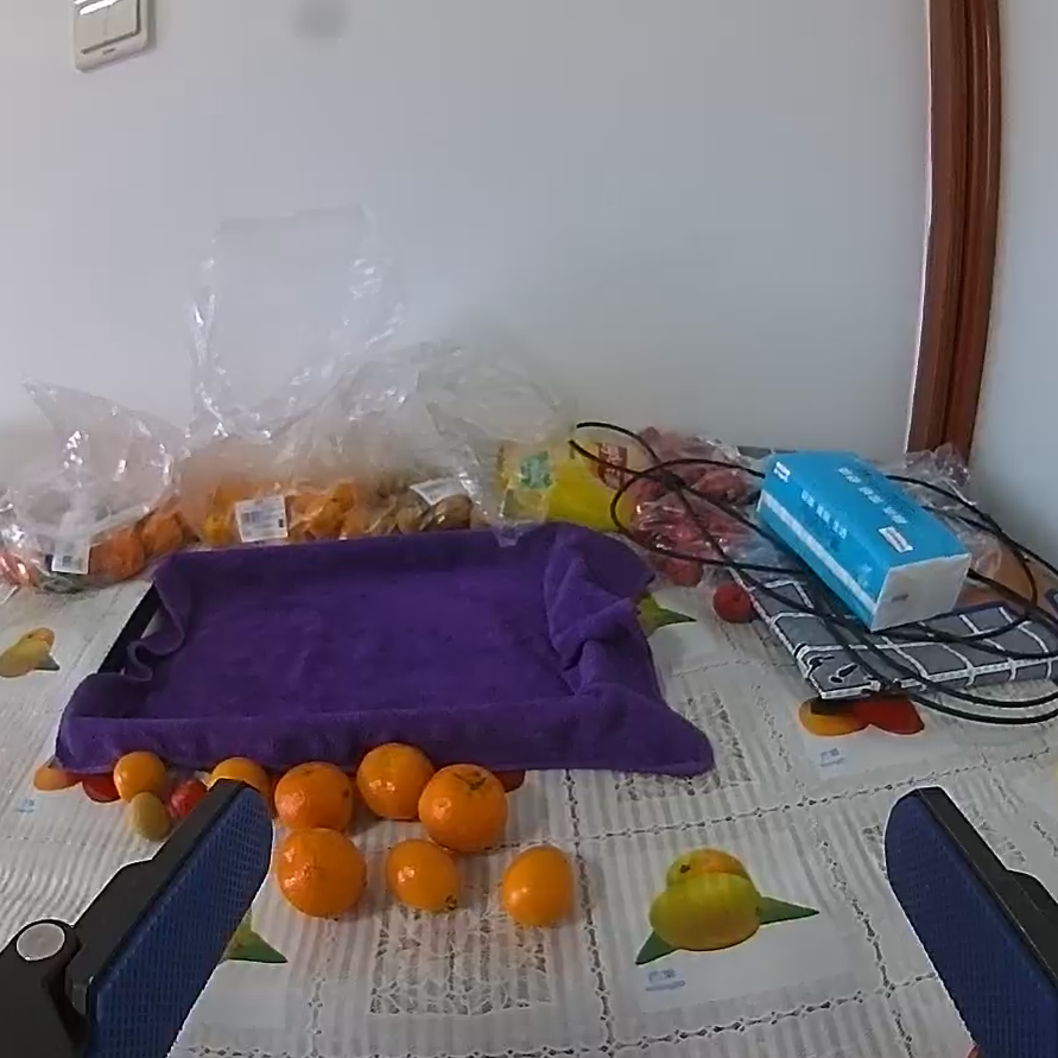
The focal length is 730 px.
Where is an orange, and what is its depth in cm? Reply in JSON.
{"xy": [462, 803], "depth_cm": 33.1}
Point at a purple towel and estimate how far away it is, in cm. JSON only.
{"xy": [469, 648], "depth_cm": 47.9}
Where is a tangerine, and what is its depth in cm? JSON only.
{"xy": [311, 798], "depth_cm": 33.7}
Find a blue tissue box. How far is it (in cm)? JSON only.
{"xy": [885, 557], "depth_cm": 44.4}
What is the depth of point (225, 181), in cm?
54.4
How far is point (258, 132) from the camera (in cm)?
52.5
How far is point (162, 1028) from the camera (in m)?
0.066
